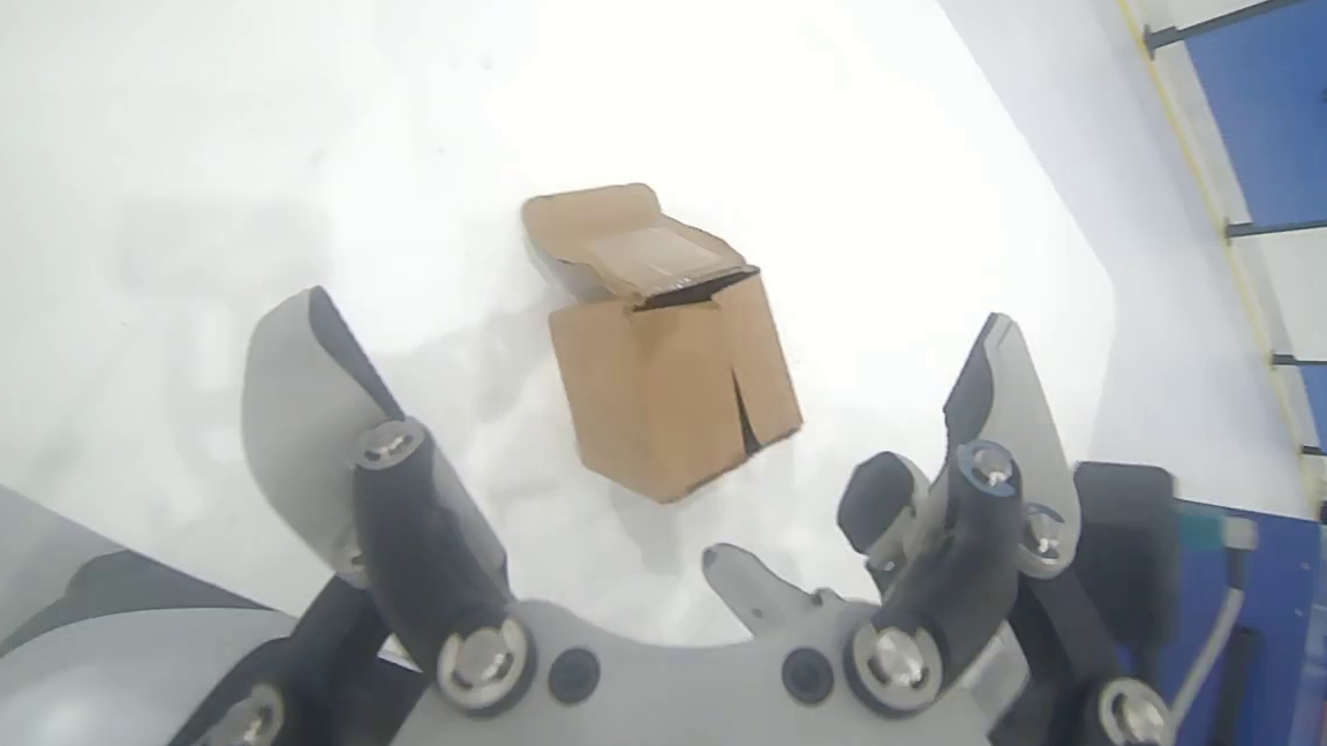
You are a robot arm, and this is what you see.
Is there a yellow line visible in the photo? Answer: Yes, a thin yellow line runs along the right side.
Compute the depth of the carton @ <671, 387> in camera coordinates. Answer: 0.221 meters
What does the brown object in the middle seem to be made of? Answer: It seems to be made of cardboard.
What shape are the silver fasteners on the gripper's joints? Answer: They are round.
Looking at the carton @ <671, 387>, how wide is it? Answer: 0.104 meters
